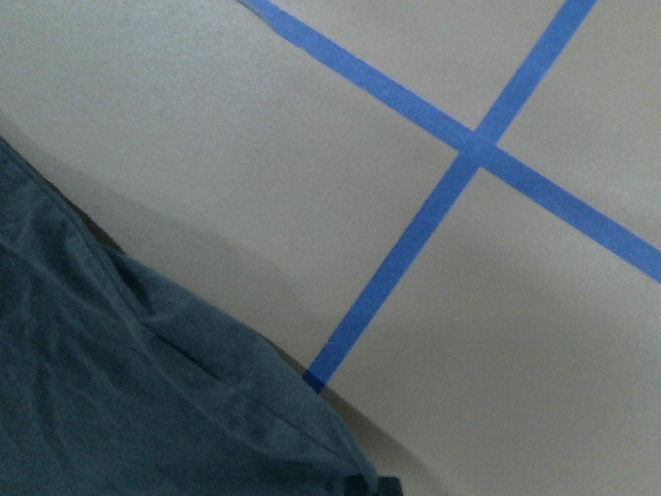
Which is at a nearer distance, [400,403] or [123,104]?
[400,403]

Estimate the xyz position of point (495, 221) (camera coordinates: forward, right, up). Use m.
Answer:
(0.192, 0.066, 0.010)

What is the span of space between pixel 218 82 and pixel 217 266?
0.272 feet

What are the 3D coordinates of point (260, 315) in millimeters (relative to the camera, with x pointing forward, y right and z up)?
(209, -31, -30)

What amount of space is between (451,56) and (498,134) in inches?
1.49

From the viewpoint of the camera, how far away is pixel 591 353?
18.4 cm

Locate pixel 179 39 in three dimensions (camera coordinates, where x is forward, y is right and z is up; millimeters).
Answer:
(220, -70, 95)

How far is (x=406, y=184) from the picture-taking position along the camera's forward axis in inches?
7.82

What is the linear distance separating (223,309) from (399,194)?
9.2cm

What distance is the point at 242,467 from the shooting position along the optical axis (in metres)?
0.194

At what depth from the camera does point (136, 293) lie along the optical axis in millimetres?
207

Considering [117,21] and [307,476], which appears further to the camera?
[117,21]

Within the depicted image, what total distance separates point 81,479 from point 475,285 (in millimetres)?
194

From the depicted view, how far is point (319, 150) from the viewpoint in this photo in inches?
8.11

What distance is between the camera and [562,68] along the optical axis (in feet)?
0.618

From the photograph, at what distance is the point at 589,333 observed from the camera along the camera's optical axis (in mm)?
184

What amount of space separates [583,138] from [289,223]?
12.3 centimetres

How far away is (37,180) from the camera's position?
0.228 meters

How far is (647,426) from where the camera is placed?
0.180 m

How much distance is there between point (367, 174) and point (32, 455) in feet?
0.652
